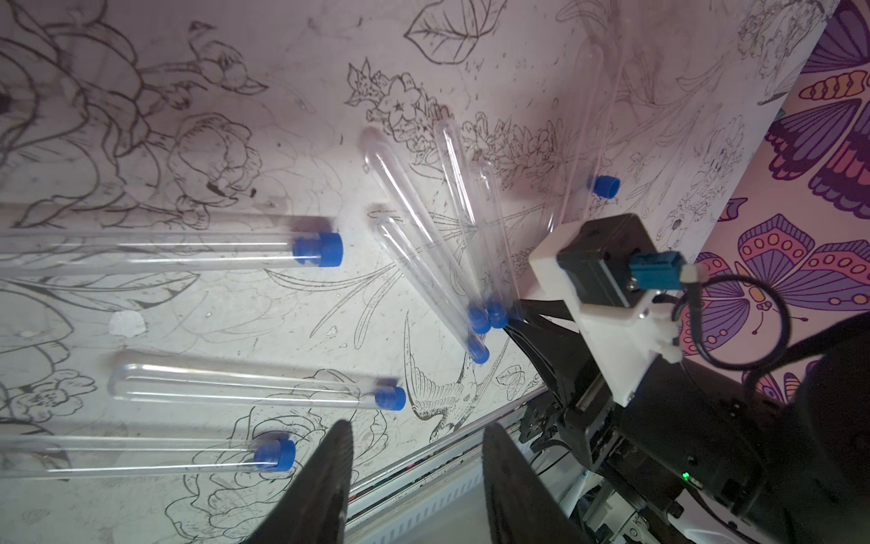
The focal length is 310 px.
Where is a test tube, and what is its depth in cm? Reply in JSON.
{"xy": [146, 252], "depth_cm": 11.6}
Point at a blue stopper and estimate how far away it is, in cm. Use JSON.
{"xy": [605, 187], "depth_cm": 24.0}
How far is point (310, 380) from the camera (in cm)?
18.4
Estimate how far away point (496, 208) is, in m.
0.21
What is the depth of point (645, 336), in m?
0.15
